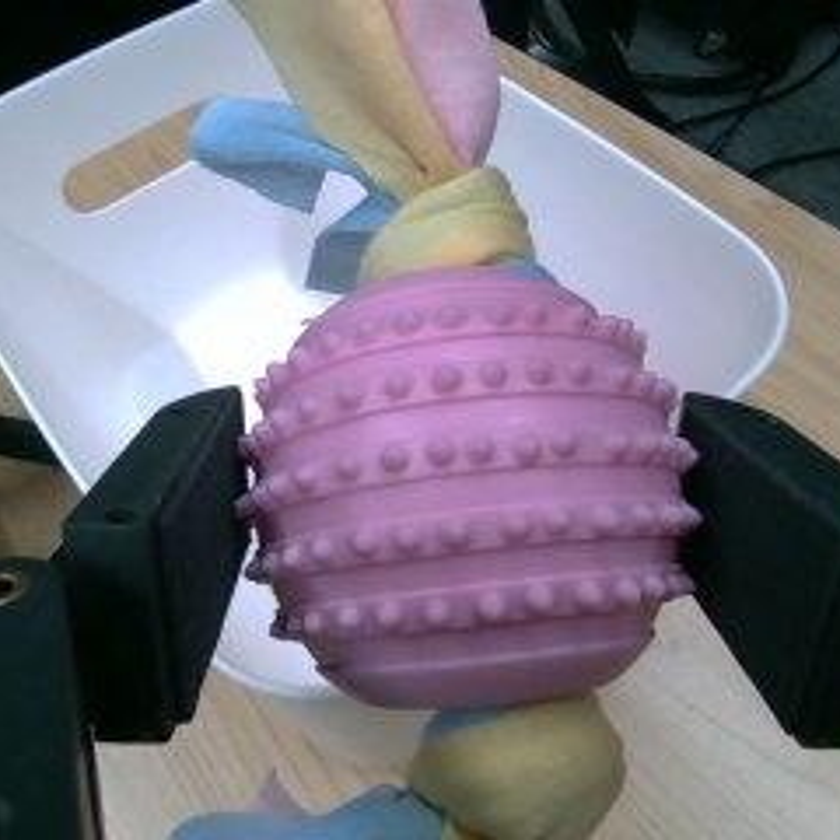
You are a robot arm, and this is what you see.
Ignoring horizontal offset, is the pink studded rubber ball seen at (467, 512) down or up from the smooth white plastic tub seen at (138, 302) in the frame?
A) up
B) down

B) down

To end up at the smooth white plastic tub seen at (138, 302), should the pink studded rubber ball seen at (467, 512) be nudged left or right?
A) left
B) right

A) left

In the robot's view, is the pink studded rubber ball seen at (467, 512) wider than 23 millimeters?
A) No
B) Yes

B) Yes

